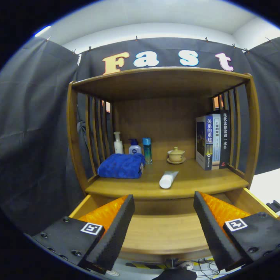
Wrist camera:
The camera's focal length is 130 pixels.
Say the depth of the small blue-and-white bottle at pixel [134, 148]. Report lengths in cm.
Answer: 63.3 cm.
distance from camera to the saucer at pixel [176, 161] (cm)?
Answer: 56.1 cm.
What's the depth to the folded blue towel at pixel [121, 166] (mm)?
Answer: 475 mm.
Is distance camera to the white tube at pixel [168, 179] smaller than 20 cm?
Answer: No.
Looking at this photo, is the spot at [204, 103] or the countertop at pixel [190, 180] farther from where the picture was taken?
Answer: The spot at [204, 103].
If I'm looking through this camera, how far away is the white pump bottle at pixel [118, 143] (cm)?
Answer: 65.3 cm.
